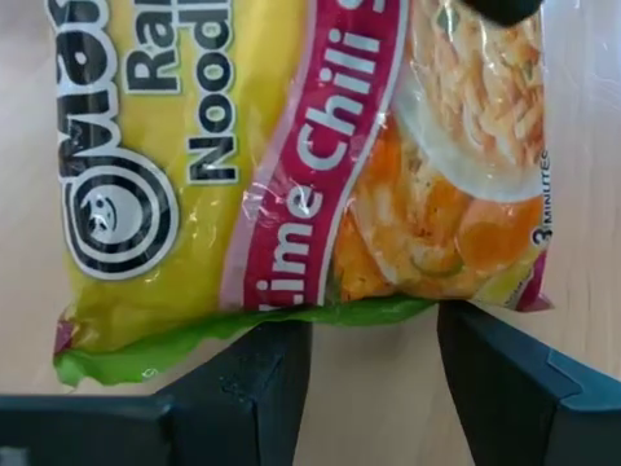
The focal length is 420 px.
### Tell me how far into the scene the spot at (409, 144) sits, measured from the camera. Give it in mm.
81 mm

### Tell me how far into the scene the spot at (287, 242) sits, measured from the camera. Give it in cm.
8.3 cm

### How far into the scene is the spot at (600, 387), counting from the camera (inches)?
2.3 in

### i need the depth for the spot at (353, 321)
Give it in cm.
9.3 cm

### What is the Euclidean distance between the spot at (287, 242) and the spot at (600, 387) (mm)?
57 mm

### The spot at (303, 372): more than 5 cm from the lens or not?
yes

